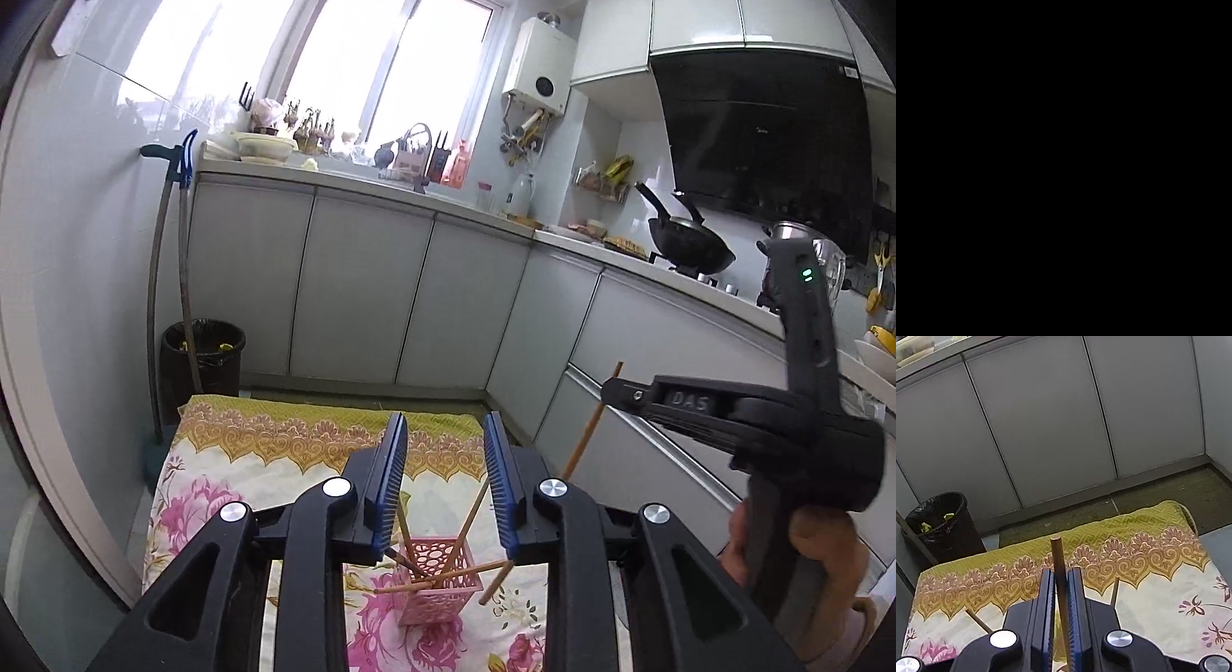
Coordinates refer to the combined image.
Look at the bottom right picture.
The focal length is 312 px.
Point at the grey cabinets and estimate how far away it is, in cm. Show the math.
Location: (1091, 401)
Edges: (993, 433), (1098, 400)
Span in pixels = √((1098 − 993)² + (433 − 400)²) = 110 px
True span ≈ 39.3 cm
Distance = focal length × true span ÷ span in pixels = 312 × 39.3 ÷ 110 = 111.5 cm
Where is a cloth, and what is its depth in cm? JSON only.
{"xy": [1218, 608], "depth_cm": 42.1}
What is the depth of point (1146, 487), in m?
1.276
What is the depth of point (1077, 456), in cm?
116.1
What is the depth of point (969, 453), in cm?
109.6
